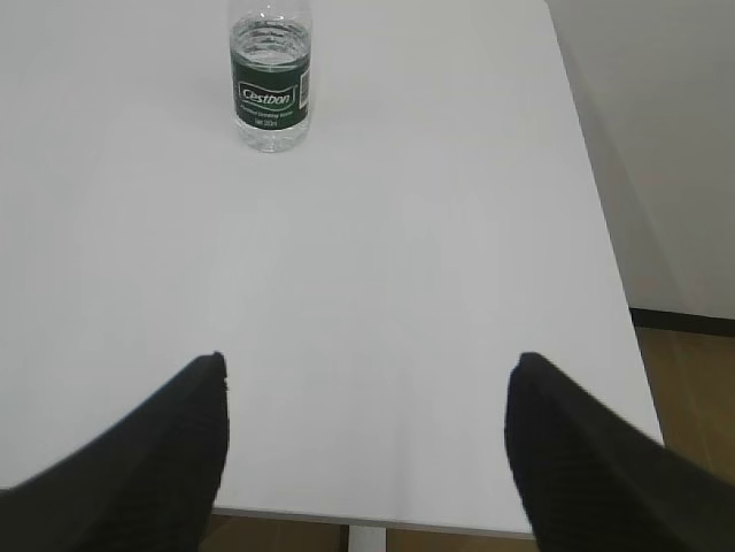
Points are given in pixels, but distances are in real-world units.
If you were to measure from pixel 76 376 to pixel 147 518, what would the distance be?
300 mm

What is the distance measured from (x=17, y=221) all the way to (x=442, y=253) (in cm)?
30.6

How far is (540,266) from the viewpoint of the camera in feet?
1.424

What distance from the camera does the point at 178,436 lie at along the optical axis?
0.090 meters

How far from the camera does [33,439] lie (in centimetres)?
31.5

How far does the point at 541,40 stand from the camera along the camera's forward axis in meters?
0.631

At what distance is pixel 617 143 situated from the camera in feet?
2.881

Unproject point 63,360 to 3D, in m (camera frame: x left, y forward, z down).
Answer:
(0.185, 0.344, 0.064)

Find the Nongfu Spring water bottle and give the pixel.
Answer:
(272, 78)

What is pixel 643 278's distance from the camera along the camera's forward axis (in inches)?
45.53

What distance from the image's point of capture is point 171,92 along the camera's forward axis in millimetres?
504

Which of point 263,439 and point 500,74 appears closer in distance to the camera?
point 263,439

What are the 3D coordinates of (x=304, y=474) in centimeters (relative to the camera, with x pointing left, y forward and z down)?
(3.7, 32.1, 12.4)

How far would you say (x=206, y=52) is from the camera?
1.788 ft

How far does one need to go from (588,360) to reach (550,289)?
0.195ft

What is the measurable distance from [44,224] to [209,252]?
117mm

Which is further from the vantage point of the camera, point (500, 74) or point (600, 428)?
point (500, 74)
